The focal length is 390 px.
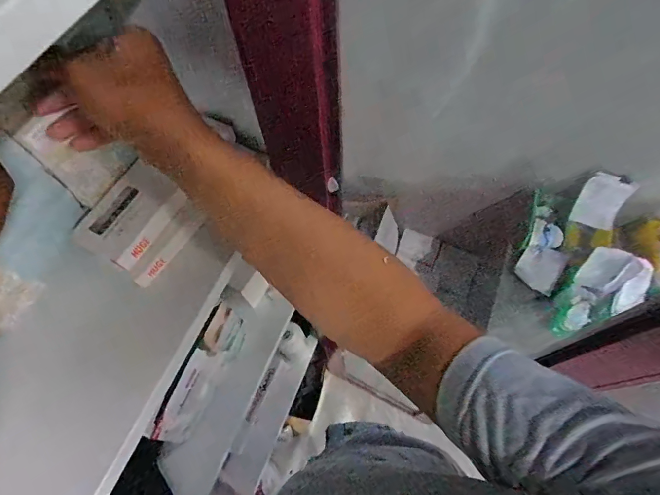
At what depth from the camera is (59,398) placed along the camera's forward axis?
390 millimetres

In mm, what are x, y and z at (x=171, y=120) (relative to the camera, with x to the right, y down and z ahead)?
(-119, -95, 289)

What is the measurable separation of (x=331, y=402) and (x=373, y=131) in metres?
1.028

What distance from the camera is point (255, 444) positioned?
3.071 feet

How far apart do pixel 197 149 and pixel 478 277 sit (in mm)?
1056

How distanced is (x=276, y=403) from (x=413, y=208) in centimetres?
81.5

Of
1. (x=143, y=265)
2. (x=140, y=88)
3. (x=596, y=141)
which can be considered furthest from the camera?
(x=596, y=141)

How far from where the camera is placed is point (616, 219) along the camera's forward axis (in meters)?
1.039

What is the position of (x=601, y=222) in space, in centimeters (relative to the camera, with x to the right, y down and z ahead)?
(76.5, -7.0, 109.1)

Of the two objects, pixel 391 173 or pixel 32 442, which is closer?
pixel 32 442

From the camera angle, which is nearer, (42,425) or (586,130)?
(42,425)

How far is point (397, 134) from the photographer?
133.4cm

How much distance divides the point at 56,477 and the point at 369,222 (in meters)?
1.185

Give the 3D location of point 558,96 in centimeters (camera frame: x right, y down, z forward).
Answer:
(53.0, -35.0, 89.9)

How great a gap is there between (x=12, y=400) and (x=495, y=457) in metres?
0.425

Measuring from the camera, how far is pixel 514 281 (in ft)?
3.404

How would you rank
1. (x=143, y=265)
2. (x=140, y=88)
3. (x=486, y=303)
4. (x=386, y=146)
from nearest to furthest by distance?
(x=140, y=88), (x=143, y=265), (x=486, y=303), (x=386, y=146)

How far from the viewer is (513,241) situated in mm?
1024

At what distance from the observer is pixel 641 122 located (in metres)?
0.637

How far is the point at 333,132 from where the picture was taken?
300 mm

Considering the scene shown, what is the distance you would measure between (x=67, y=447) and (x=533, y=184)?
1.347 metres

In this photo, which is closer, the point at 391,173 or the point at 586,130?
the point at 586,130

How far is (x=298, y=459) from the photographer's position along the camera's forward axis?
146.2 centimetres
